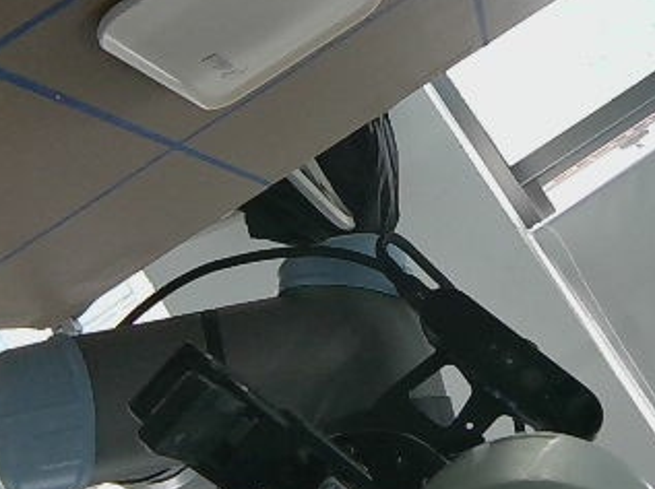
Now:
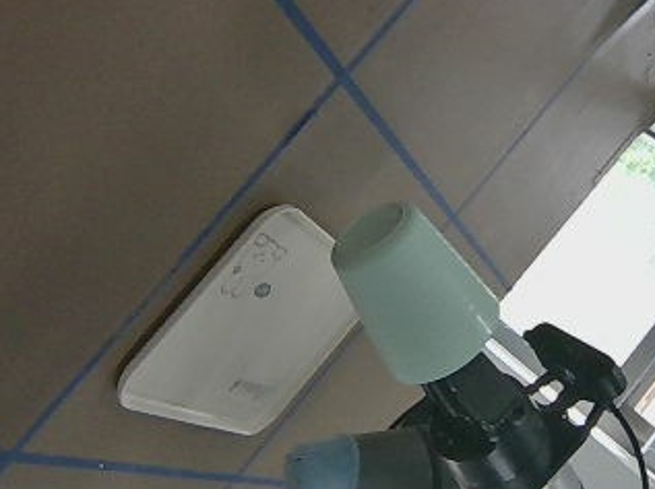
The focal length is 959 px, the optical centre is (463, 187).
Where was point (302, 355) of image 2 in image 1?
[280, 48]
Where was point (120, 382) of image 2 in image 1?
[103, 21]
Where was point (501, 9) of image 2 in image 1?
out of view
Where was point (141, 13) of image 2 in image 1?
out of view
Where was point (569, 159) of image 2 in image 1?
out of view
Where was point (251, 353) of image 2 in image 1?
[234, 30]
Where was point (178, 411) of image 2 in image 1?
[149, 67]
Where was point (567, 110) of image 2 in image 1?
out of view
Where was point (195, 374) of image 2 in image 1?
[176, 34]
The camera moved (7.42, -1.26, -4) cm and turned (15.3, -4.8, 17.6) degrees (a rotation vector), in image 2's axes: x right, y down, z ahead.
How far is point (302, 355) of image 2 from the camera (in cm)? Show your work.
Match in image 1: (280, 48)
Lens distortion: small
Without the rotation = (280, 48) rotated by (-15.3, 4.8, -17.6) degrees = (367, 351)
Parallax in x = 367 - 302 = 65 px
Pixels from centre = 367 - 463 = -96 px
Depth = (focal length * move right - pixels from centre * move ahead) / parallax = (959 * 7.42 - (-96) * (-4)) / 65 = (7115.78 - 384) / 65 = 6731.78 / 65 = 103.6 cm
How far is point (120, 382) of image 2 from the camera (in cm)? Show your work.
Match in image 1: (103, 21)
Lens distortion: small
Without the rotation = (103, 21) rotated by (-15.3, 4.8, -17.6) degrees = (196, 378)
Parallax in x = 196 - 120 = 76 px
Pixels from centre = 196 - 463 = -267 px
Depth = (focal length * move right - pixels from centre * move ahead) / parallax = (959 * 7.42 - (-267) * (-4)) / 76 = (7115.78 - 1068) / 76 = 6047.78 / 76 = 79.6 cm
